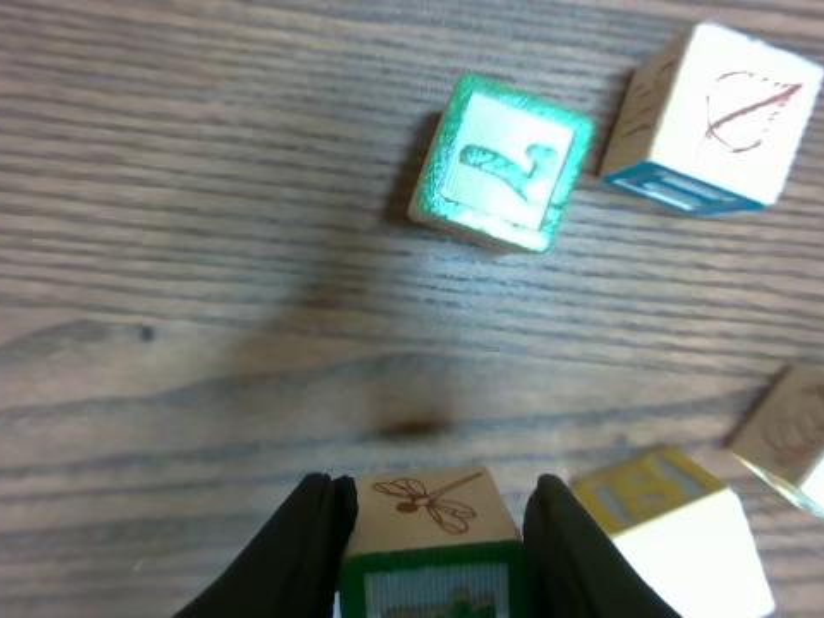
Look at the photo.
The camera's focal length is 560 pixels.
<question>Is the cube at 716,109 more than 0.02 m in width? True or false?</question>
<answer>true</answer>
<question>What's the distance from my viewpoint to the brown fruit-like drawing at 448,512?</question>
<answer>roughly 9.4 cm</answer>
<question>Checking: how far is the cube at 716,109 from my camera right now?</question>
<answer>roughly 11.5 cm</answer>
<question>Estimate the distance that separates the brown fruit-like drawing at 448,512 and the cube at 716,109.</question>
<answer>roughly 9.7 cm</answer>
